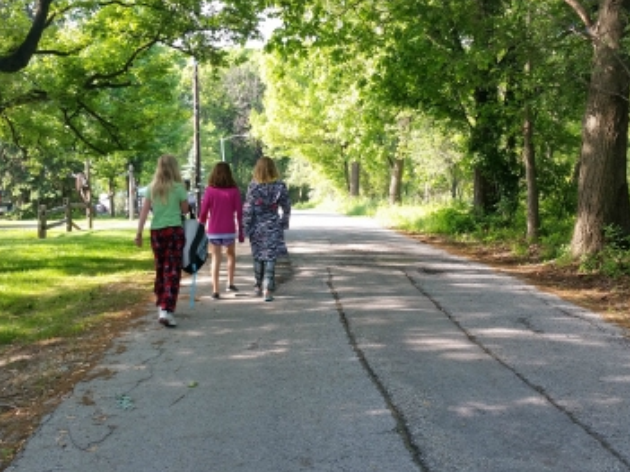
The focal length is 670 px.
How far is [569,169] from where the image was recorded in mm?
16905

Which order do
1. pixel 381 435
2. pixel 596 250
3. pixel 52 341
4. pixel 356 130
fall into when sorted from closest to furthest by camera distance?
pixel 381 435 < pixel 52 341 < pixel 596 250 < pixel 356 130

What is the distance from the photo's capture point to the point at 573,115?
1364 centimetres

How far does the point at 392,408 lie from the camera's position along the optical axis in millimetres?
4475

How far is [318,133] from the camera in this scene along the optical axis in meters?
40.5

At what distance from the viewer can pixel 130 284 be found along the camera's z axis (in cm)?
1047

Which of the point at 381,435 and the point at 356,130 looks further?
the point at 356,130

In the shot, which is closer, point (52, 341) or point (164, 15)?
point (52, 341)

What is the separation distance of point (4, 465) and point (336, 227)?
20.6 metres

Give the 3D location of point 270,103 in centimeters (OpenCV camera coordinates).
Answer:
(-286, -839, 4233)

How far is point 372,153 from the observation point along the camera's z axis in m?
32.7

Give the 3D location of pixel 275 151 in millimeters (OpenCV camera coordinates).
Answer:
(-2801, -5914, 47040)

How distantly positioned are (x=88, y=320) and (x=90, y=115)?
30.4ft

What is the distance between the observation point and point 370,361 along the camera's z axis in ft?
18.4

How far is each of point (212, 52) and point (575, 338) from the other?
9.64 metres

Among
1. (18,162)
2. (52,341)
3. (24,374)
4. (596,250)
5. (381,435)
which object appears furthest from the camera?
(18,162)

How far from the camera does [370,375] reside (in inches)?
205

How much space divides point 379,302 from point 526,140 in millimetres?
8207

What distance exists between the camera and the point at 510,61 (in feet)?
49.2

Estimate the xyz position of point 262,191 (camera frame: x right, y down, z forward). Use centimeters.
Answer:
(-69, -59, 876)

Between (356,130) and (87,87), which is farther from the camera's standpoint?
(356,130)

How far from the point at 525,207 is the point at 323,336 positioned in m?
12.2

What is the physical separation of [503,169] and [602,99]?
736 cm
